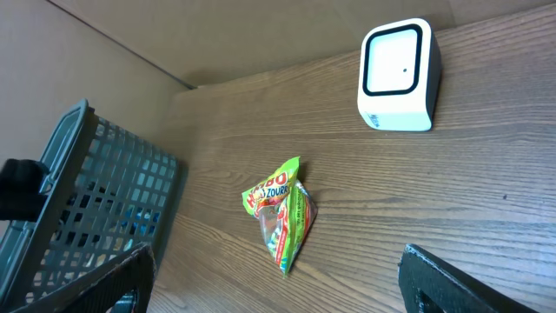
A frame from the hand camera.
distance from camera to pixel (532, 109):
303 millimetres.
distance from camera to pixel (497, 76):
338 millimetres.
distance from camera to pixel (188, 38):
679 millimetres.
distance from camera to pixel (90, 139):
559 millimetres.
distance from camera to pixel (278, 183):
447 millimetres.
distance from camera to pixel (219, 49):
672 millimetres.
